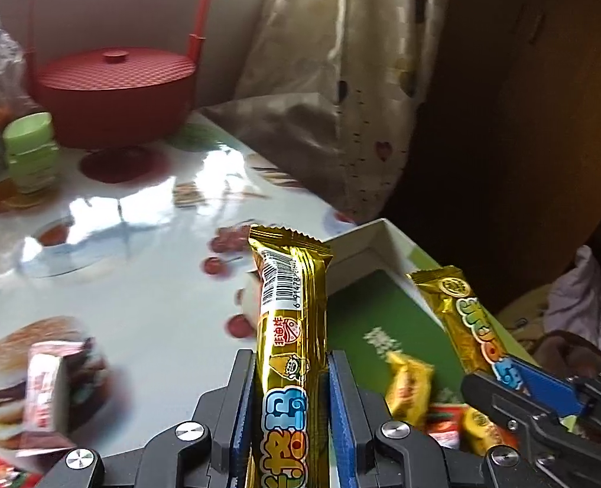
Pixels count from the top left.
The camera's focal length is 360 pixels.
<question>The red lidded basket seen at <112, 90>: how much farther than the surface at <518, 381> in cm?</question>
<answer>The red lidded basket seen at <112, 90> sits 17.6 cm further back.</answer>
<question>Can you estimate how far the surface at <417, 361> is from the red lidded basket seen at <112, 90> in cm?</question>
<answer>My estimate is 38.7 cm.</answer>
<question>Please verify whether the lens is less than 60 cm from the table seen at <149, 250>. Write 1 for yes and 0 for no.</question>
<answer>1</answer>
<question>What depth does the camera see the gold snack bar seen at <286, 404> at in cm?</question>
<answer>Its depth is about 9.7 cm.</answer>
<question>What depth does the camera see the surface at <7, 201> at in cm?</question>
<answer>26.4 cm, roughly.</answer>
<question>Please verify whether the lens is less than 4 cm from the surface at <295, 451>. Write 1 for yes and 0 for no.</question>
<answer>0</answer>
